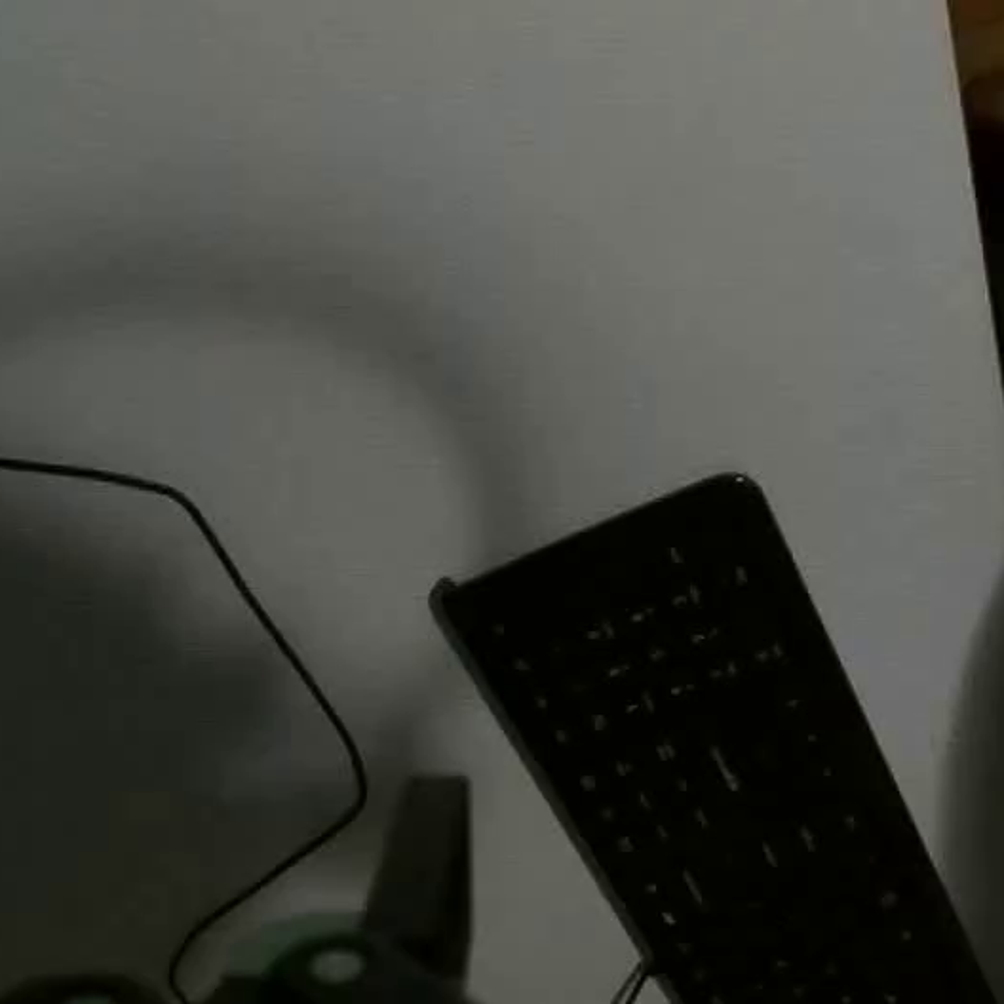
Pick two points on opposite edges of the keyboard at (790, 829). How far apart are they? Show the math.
Actual size: about 14.1 cm
Edges: (615, 910), (895, 781)
Apparent size = sqrt((895 - 615)^2 + (910 - 781)^2) = 308 px
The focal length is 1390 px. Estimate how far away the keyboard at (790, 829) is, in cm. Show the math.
Depth = focal length * actual size / apparent size = 1390 * 14.1 / 308 = 63.6 cm
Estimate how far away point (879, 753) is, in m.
0.594
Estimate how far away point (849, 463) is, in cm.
53.6
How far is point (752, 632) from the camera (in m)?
0.570
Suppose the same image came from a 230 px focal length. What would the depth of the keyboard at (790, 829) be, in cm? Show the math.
Depth = focal length * actual size / apparent size = 230 * 14.1 / 308 = 10.5 cm
